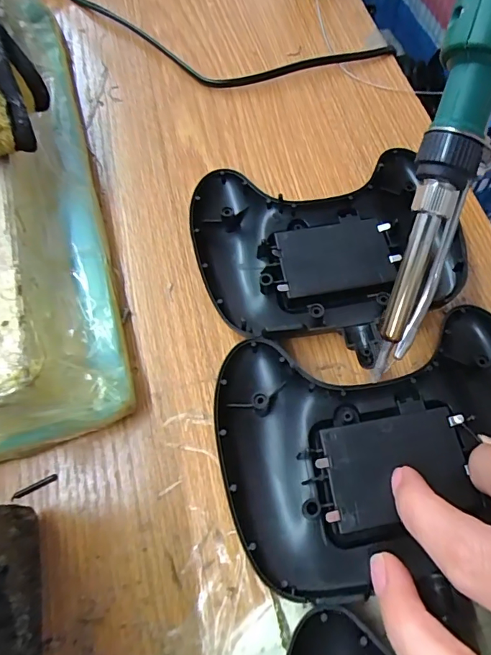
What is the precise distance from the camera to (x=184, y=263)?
216mm

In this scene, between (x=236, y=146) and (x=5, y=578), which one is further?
(x=236, y=146)

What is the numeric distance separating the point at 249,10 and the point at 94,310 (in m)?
0.243

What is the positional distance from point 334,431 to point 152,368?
82 millimetres

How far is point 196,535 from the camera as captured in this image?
6.79 inches

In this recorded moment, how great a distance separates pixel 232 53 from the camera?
0.878 feet

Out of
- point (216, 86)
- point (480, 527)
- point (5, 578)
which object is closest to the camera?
point (480, 527)

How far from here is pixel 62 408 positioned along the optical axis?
0.559ft

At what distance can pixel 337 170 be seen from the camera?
0.758 feet

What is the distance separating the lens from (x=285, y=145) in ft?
0.785

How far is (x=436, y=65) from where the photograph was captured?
1.159 m

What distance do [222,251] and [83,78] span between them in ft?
0.507

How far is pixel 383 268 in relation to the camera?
0.193 m

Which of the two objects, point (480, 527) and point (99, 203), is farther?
point (99, 203)

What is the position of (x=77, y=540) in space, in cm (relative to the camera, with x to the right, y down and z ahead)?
(-5.8, 7.4, 17.6)

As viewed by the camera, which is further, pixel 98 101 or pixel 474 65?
pixel 98 101

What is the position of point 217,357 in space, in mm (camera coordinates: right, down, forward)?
(-11, 12, 197)

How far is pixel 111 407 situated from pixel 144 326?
4.1 centimetres

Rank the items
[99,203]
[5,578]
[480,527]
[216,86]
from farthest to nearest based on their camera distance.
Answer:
[216,86], [99,203], [5,578], [480,527]

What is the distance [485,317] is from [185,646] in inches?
6.37

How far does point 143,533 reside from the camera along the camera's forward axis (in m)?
0.175

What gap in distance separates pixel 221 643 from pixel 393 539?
6.6 centimetres

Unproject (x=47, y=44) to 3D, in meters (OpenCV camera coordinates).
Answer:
(-0.115, -0.167, 0.260)
